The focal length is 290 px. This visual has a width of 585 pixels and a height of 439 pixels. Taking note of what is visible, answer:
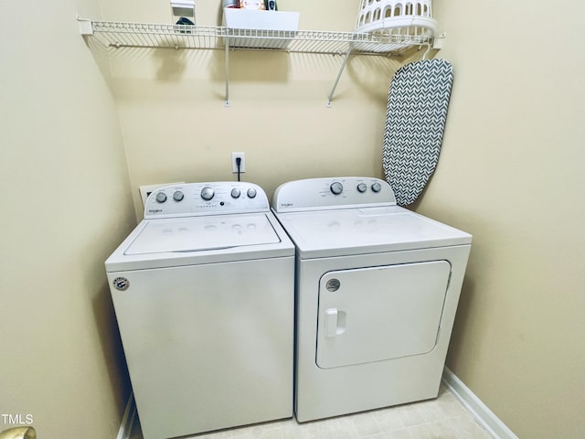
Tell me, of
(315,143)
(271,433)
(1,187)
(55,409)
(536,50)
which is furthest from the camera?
(315,143)

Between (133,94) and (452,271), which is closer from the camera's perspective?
(452,271)

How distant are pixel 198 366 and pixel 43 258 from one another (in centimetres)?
69

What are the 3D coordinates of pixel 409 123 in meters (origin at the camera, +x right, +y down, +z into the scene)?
(0.64, -0.52, 1.59)

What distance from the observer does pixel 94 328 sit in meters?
1.10

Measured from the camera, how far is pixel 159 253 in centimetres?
105

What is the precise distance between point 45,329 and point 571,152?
5.58 feet

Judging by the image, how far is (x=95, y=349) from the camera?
110 centimetres

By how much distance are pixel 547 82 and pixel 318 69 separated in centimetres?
106

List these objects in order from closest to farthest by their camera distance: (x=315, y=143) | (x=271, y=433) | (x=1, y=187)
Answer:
1. (x=1, y=187)
2. (x=271, y=433)
3. (x=315, y=143)

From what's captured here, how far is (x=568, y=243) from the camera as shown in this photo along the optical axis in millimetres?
997

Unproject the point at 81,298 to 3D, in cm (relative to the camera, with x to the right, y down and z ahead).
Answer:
(-74, 28, 102)

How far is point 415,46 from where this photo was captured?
162 centimetres

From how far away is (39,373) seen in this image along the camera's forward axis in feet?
2.50

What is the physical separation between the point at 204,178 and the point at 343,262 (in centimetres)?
101

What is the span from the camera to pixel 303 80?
1.68 m

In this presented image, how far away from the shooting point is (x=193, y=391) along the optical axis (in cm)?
123

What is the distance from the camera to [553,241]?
1039 millimetres

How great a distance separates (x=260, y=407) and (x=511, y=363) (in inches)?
43.2

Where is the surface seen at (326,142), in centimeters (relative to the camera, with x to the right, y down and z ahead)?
(21, -48, 182)

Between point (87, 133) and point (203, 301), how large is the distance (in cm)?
80

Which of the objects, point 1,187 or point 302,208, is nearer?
point 1,187

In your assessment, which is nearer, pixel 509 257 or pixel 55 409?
pixel 55 409
